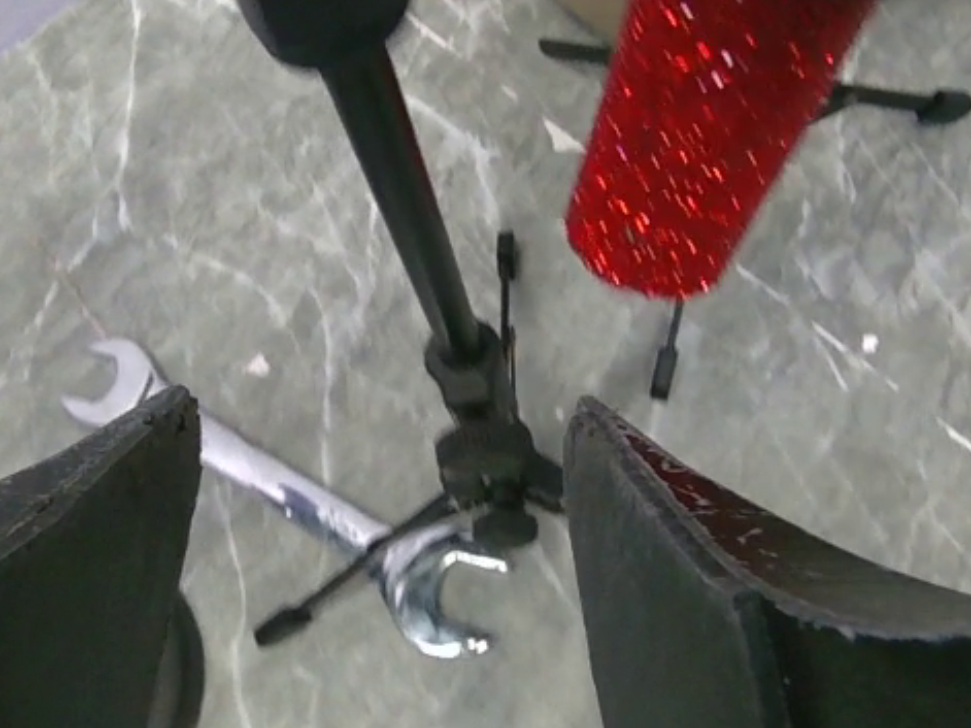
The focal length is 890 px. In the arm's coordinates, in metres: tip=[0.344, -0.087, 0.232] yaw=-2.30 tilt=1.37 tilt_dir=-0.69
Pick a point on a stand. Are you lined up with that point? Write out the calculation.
Stand: pixel (939, 106)
Where the gripper would land if it went straight down: (514, 610)
Offset right in the image ≈ 0.196 m
Offset up in the image ≈ 0.206 m
Image right, in the arm's axes = (cos(yaw), sin(yaw)) = (cos(-2.30), sin(-2.30)) = (-0.666, -0.746)
Image up, in the arm's axes = (-sin(yaw), cos(yaw)) = (0.746, -0.666)
Move = offset right × image right + offset up × image up = 0.196 × (-0.666, -0.746) + 0.206 × (0.746, -0.666) = (0.023, -0.283) m
Goal = tip + move = (0.344, -0.087) + (0.023, -0.283) = (0.367, -0.370) m
Length of the move = √(0.023² + (-0.283)²) = 0.284 m
Lined up (within 0.02 m)? 0.284 ≥ 0.02, so no
